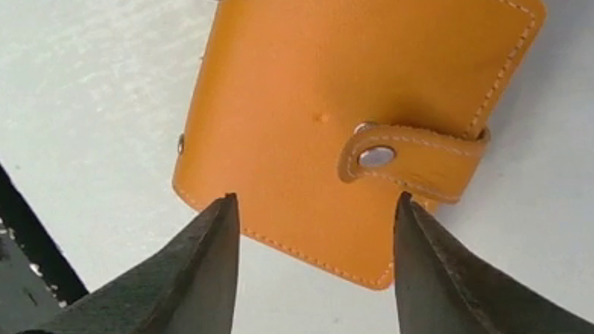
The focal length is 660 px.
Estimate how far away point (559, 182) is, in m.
0.192
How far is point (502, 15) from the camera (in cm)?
15.0
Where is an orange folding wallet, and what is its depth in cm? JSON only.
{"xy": [375, 23], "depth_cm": 15.7}
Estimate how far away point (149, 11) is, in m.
0.196
